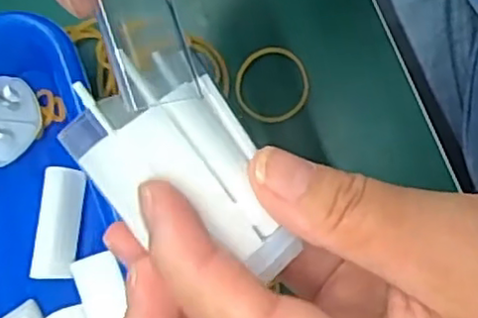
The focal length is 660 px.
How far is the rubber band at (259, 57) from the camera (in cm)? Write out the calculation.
Edges: (272, 45), (272, 124)
Real size ~ 3.5 cm
Size in pixels = 124 - 45 = 79 px
Depth = focal length * real size / size in pixels = 660 * 3.5 / 79 = 29.2 cm
